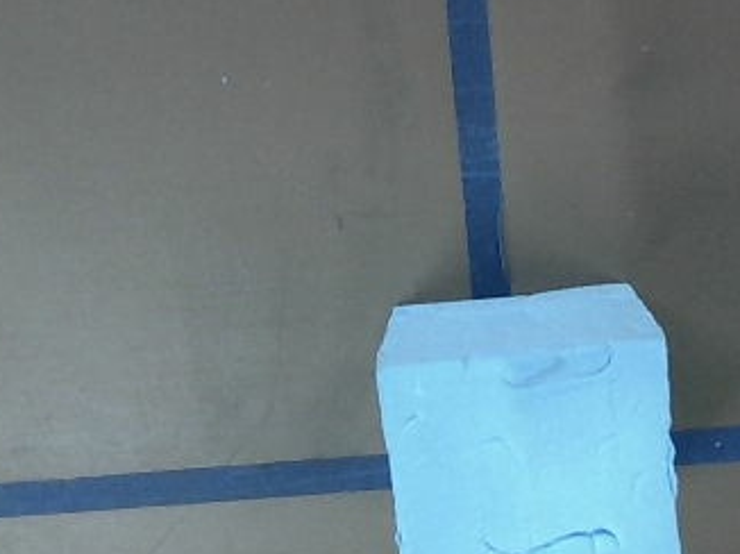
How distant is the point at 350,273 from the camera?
268 millimetres

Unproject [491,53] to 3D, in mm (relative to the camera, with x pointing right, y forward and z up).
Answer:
(29, 253, 54)

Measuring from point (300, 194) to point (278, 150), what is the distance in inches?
0.46

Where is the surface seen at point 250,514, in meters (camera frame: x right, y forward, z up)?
(-0.032, 0.285, -0.063)

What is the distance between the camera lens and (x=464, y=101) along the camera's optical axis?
25.6 cm

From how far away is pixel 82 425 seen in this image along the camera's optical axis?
28.4cm

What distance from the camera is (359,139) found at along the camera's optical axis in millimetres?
261

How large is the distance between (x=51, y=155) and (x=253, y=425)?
0.08m

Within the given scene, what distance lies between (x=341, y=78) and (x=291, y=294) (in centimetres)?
5.5

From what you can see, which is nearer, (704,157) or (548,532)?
(548,532)

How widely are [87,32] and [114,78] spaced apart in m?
0.01

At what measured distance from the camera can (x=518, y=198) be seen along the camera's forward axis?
260mm

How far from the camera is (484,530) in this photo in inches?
8.48

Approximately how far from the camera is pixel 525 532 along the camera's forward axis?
215 millimetres

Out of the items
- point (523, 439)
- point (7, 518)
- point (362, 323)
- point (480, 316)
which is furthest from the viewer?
point (7, 518)

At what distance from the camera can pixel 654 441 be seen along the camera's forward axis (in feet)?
0.68

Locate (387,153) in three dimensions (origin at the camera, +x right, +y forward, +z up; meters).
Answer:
(0.004, 0.261, 0.030)

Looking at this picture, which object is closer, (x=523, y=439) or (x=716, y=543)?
(x=523, y=439)

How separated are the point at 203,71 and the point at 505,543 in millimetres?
133

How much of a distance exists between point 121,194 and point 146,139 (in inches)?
0.60

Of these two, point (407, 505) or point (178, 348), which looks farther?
point (178, 348)

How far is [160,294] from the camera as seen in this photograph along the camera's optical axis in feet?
0.90

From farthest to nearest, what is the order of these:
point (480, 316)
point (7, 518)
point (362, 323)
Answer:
point (7, 518)
point (362, 323)
point (480, 316)
